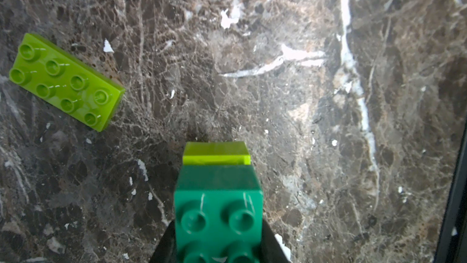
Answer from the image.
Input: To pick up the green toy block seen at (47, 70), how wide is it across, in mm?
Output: 33 millimeters
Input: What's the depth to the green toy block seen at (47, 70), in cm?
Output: 12.5 centimeters
